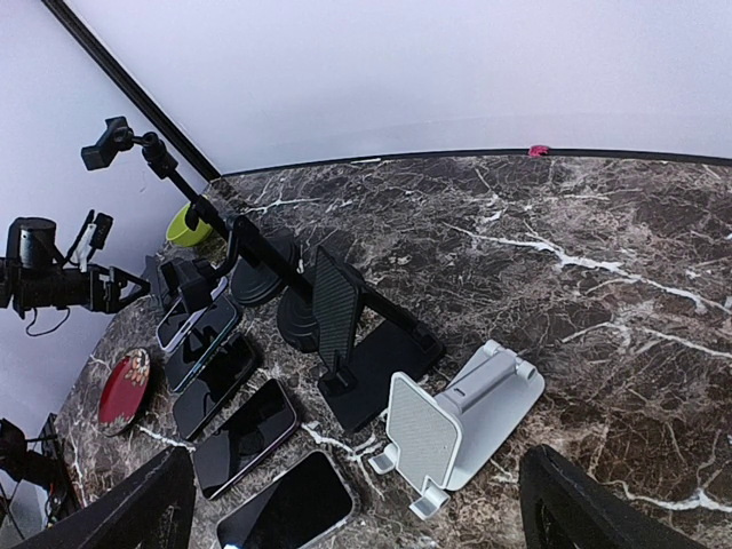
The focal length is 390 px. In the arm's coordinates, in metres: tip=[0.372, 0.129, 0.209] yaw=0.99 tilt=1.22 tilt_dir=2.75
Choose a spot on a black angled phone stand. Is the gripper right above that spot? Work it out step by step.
Black angled phone stand: at (355, 382)
Spot straight below the gripper: (491, 519)
Gap right in the picture ≈ -0.080 m
Gap up in the picture ≈ 0.110 m
Picture right, in the arm's axes = (cos(yaw), sin(yaw)) = (cos(0.99), sin(0.99)) = (0.549, 0.836)
Picture up, in the arm's axes = (-sin(yaw), cos(yaw)) = (-0.836, 0.549)
Move = gap right * picture right + gap up * picture up = -0.080 * (0.549, 0.836) + 0.110 * (-0.836, 0.549) = (-0.136, -0.006) m
New position = tip + move = (0.372, 0.129) + (-0.136, -0.006) = (0.236, 0.123) m
Distance to move = sqrt((-0.136)^2 + (-0.006)^2) = 0.136 m
Lined up (within 0.02 m)? 0.136 >= 0.02, so no
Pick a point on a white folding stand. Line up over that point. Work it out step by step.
White folding stand: at (446, 435)
Spot straight below the gripper: (491, 519)
Gap right in the picture ≈ -0.008 m
Gap up in the picture ≈ 0.049 m
Picture right, in the arm's axes = (cos(yaw), sin(yaw)) = (cos(0.99), sin(0.99)) = (0.549, 0.836)
Picture up, in the arm's axes = (-sin(yaw), cos(yaw)) = (-0.836, 0.549)
Move = gap right * picture right + gap up * picture up = -0.008 * (0.549, 0.836) + 0.049 * (-0.836, 0.549) = (-0.045, 0.020) m
New position = tip + move = (0.372, 0.129) + (-0.045, 0.020) = (0.327, 0.149) m
Distance to move = sqrt((-0.045)^2 + 0.020^2) = 0.049 m
Lined up already (within 0.02 m)? 0.049 >= 0.02, so no
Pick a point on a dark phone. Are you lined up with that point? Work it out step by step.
Dark phone: at (265, 420)
Spot straight below the gripper: (491, 519)
Gap right in the picture ≈ -0.209 m
Gap up in the picture ≈ 0.116 m
Picture right, in the arm's axes = (cos(yaw), sin(yaw)) = (cos(0.99), sin(0.99)) = (0.549, 0.836)
Picture up, in the arm's axes = (-sin(yaw), cos(yaw)) = (-0.836, 0.549)
Move = gap right * picture right + gap up * picture up = -0.209 * (0.549, 0.836) + 0.116 * (-0.836, 0.549) = (-0.212, -0.111) m
New position = tip + move = (0.372, 0.129) + (-0.212, -0.111) = (0.160, 0.018) m
Distance to move = sqrt((-0.212)^2 + (-0.111)^2) = 0.239 m
Lined up (within 0.02 m)? 0.239 >= 0.02, so no
